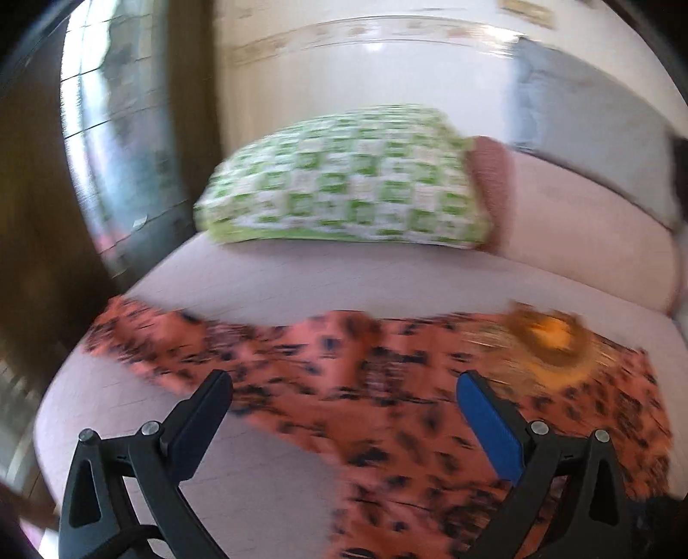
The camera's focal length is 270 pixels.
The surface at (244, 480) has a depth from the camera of 17.2 cm.
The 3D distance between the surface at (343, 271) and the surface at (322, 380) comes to 20.1 cm.
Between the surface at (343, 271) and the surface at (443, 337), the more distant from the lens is the surface at (343, 271).
